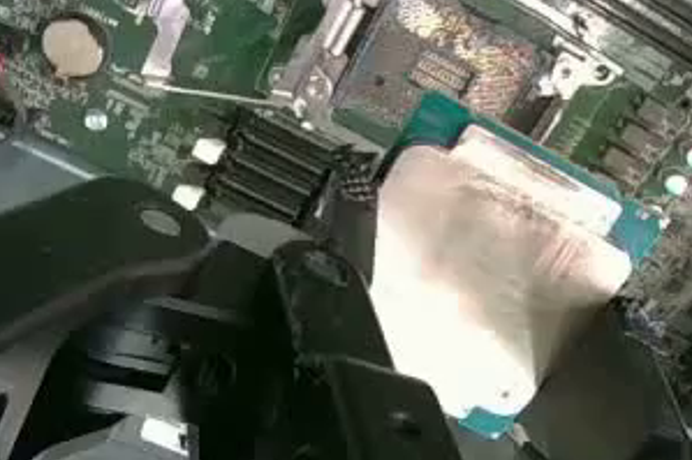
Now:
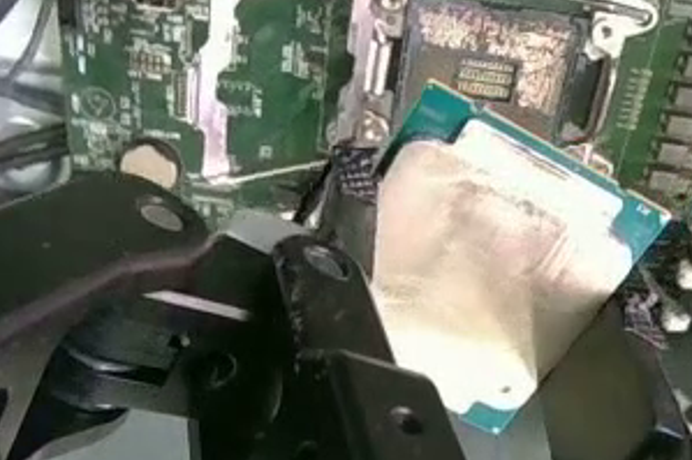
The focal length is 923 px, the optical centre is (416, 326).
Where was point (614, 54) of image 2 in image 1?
[565, 96]
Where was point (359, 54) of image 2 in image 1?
[331, 9]
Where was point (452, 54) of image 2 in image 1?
[417, 42]
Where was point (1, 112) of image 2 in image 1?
out of view
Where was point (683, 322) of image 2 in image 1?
hidden
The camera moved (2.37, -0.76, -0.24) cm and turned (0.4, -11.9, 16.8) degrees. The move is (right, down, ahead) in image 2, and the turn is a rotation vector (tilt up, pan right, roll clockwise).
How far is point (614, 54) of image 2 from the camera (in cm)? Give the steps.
Same point in image 1: (565, 96)
Lens distortion: small
With the camera's turn undone = (565, 96) rotated by (-0.4, 11.9, -16.8) degrees = (690, 28)
Shift in x = 690 - 614 = 76 px
Pixels from centre = 690 - 416 = 274 px
Depth = (focal length * move right - pixels from centre * move ahead) / shift = (923 * 2.37 - 274 * (-0.24)) / 76 = (2187.51 - (-65.76)) / 76 = 2253.27 / 76 = 29.6 cm
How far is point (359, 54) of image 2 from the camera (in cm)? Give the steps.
Same point in image 1: (331, 9)
Lens distortion: small
With the camera's turn undone = (331, 9) rotated by (-0.4, 11.9, -16.8) degrees = (434, 28)
Shift in x = 434 - 359 = 75 px
Pixels from centre = 434 - 416 = 18 px
Depth = (focal length * move right - pixels from centre * move ahead) / shift = (923 * 2.37 - 18 * (-0.24)) / 75 = (2187.51 - (-4.32)) / 75 = 2191.83 / 75 = 29.2 cm
